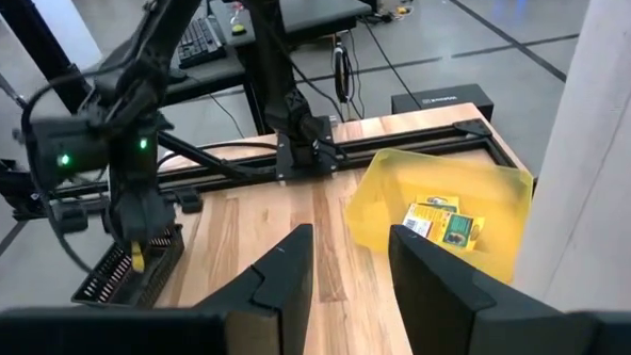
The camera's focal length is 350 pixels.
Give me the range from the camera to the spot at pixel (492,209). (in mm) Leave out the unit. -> 569
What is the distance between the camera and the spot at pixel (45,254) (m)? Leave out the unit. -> 1.829
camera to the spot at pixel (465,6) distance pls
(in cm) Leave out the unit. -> 377.1
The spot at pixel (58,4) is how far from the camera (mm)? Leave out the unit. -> 3201
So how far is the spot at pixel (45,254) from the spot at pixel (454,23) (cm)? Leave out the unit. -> 380.4
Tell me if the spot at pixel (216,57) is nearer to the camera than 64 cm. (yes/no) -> no
